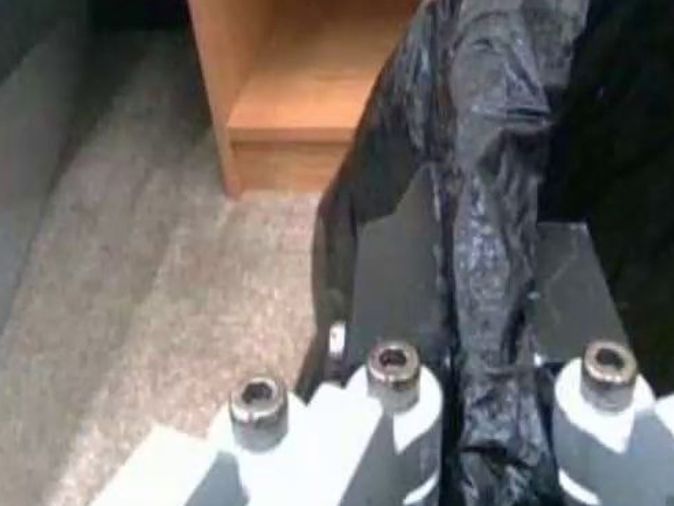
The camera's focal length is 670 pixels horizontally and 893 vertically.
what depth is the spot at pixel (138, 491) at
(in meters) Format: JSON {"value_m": 0.080}
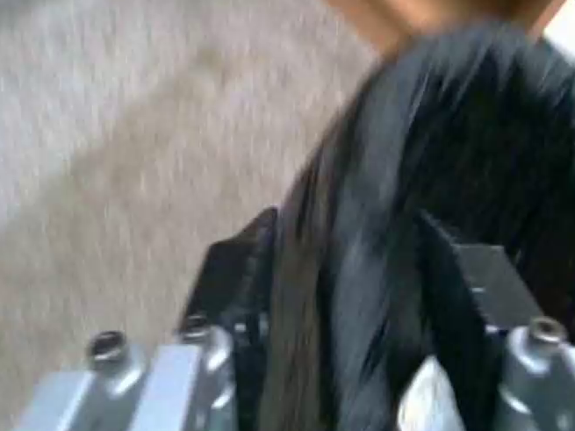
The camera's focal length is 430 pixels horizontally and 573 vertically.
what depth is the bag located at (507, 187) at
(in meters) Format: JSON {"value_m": 0.189}
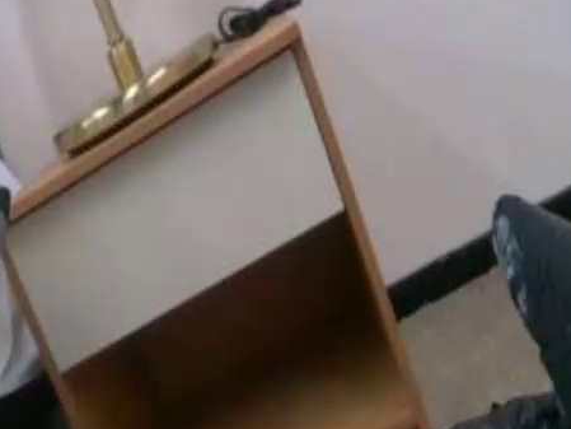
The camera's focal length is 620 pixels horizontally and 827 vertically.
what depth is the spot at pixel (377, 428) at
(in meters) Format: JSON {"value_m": 0.757}
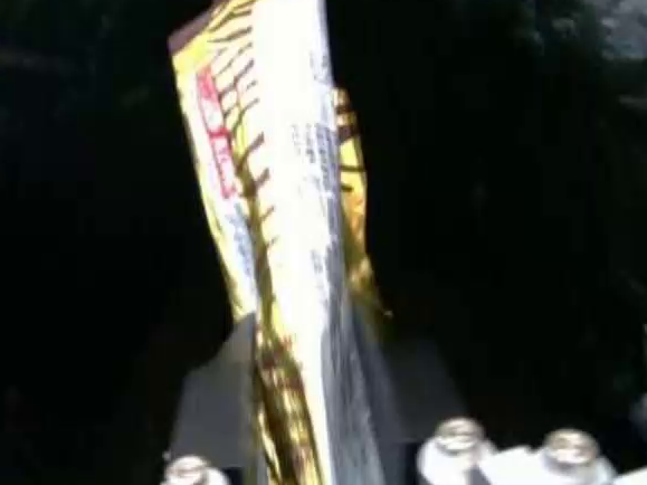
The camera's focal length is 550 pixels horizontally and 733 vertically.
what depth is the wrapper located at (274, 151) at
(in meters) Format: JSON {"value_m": 0.130}
